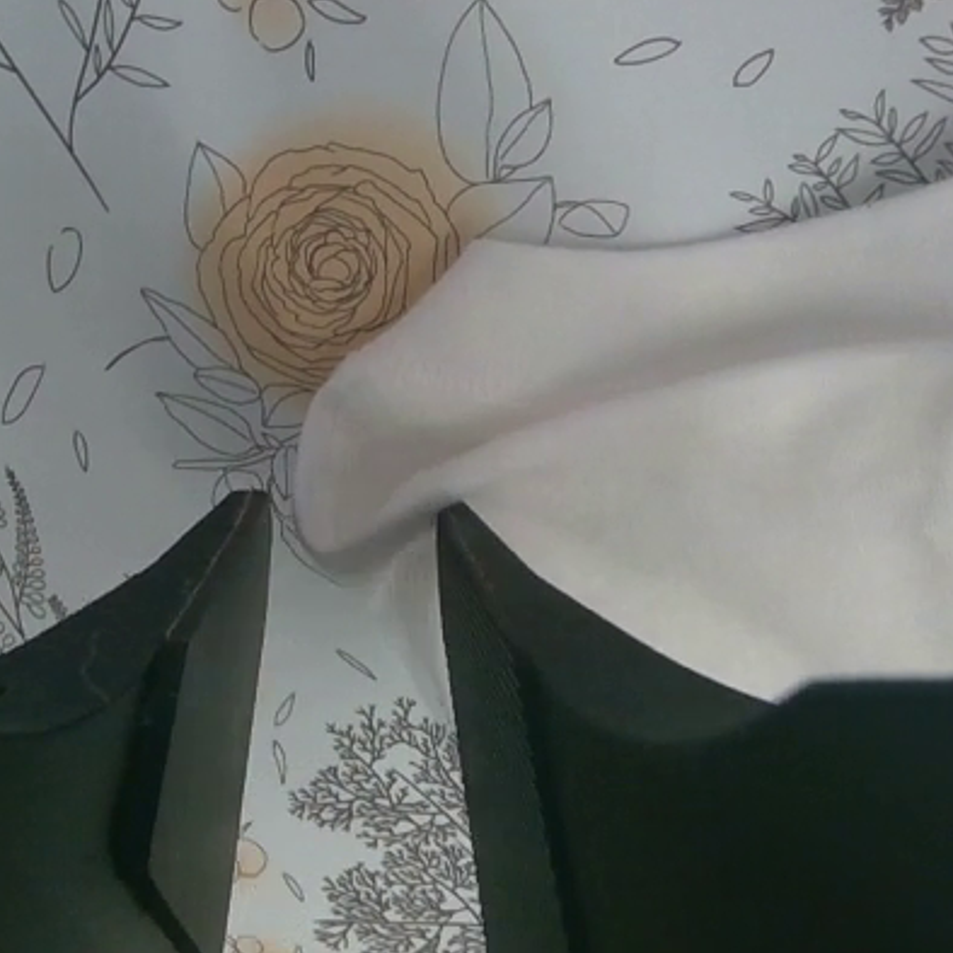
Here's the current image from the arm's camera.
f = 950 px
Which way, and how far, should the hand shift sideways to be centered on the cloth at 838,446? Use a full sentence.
To be in line with the cloth at 838,446, the fingertips should slide 0.075 meters right.

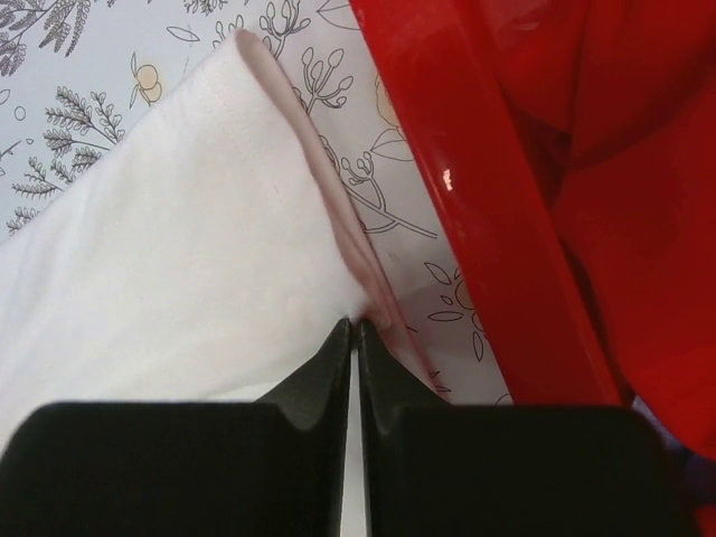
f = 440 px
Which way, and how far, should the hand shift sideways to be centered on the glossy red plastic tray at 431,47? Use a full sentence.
To be in line with the glossy red plastic tray, the fingertips should slide 0.011 meters right.

